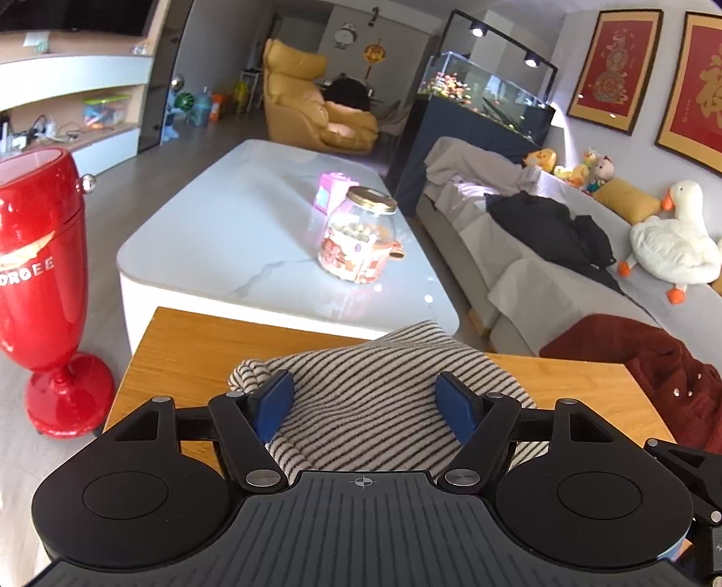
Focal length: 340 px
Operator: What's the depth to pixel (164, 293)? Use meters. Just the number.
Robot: 0.408
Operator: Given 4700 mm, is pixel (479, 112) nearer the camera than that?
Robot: Yes
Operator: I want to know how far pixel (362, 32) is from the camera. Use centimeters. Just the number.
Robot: 426.2
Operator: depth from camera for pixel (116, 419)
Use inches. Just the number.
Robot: 5.6
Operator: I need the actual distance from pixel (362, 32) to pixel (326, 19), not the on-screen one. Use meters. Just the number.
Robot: 0.802
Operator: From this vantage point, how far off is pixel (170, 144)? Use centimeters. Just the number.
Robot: 228.6
